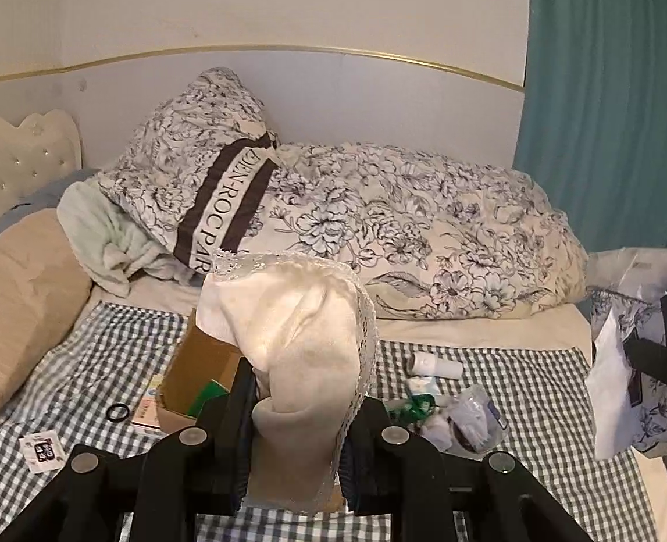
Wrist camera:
<question>The point at x=243, y=225 is how far from the camera, in inches?</question>
<answer>About 26.5 inches.</answer>
<question>Give a pixel on the floral duvet, and its distance along the optical axis in inches.</question>
<answer>x=392, y=223, 29.8 inches</answer>
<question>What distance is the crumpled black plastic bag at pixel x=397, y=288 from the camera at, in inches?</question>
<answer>I can't find the crumpled black plastic bag in this picture.</answer>
<question>I'd like the distance from the camera to the checked blanket at pixel x=507, y=403. (Unit: inches)</question>
<answer>Close to 22.0 inches.</answer>
<question>Camera-wise, the point at x=503, y=179 or the open cardboard box, which is closer?</question>
<answer>Closer: the open cardboard box</answer>
